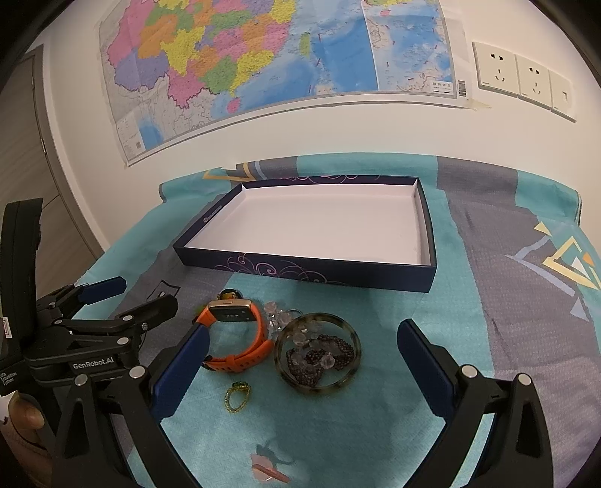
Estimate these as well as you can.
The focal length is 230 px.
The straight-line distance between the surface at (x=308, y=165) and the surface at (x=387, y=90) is 203 mm.
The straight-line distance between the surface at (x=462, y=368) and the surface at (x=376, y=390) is 84 mm.
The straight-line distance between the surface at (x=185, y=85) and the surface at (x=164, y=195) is 320 mm.
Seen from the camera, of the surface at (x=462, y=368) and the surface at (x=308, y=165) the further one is the surface at (x=308, y=165).
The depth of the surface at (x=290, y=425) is 123 mm.
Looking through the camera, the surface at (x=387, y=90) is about 281 mm away.
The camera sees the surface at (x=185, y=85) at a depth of 358 mm.
